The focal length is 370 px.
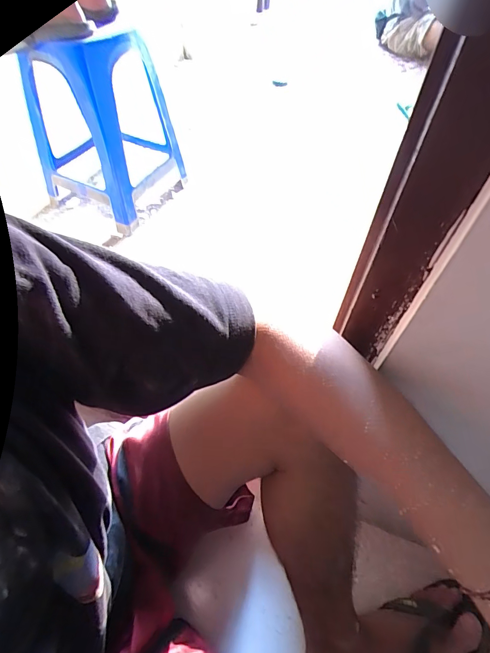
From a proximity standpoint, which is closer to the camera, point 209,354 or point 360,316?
point 209,354

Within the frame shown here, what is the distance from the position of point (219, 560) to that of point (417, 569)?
12.18 inches

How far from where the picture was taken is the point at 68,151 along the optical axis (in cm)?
112.8

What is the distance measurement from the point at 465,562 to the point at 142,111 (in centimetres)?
135.5

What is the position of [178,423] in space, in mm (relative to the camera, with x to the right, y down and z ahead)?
(-71, 104, 391)

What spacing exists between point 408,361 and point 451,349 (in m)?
0.030

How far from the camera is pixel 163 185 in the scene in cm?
124.6

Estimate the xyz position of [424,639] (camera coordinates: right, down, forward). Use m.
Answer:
(0.235, 0.409, 0.481)

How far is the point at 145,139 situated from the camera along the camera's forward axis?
4.242 feet

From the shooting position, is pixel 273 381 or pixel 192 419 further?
pixel 192 419

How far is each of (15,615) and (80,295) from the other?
0.635ft

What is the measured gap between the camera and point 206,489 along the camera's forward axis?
400 mm

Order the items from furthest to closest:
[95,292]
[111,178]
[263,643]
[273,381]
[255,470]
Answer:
[111,178]
[263,643]
[255,470]
[273,381]
[95,292]

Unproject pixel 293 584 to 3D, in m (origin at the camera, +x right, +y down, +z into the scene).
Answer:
(0.055, 0.292, 0.417)

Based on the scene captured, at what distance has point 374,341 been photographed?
307 millimetres

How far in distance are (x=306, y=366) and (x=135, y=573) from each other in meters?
0.361

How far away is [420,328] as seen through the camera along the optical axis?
0.250m

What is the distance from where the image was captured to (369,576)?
578mm

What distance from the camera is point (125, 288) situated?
0.226 metres

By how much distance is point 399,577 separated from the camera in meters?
0.574

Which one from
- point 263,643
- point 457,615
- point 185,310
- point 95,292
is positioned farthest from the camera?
point 263,643

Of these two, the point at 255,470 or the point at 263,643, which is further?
the point at 263,643

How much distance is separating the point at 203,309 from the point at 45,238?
0.101m
